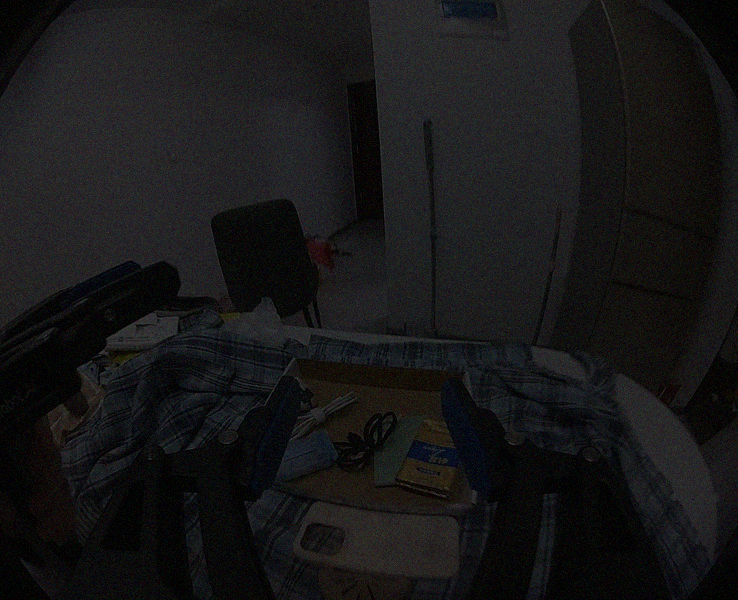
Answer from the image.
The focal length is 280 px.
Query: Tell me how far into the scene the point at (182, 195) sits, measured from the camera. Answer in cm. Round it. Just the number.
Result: 145
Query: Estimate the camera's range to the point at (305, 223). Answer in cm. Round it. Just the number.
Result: 292
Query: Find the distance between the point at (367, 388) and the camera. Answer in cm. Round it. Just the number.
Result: 38
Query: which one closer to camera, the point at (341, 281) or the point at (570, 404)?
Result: point at (570, 404)
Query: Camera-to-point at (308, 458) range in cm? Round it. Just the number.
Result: 27
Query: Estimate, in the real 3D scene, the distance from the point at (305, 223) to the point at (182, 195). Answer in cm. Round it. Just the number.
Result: 157
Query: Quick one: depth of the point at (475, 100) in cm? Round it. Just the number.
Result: 92
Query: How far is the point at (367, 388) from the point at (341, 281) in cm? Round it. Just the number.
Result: 215
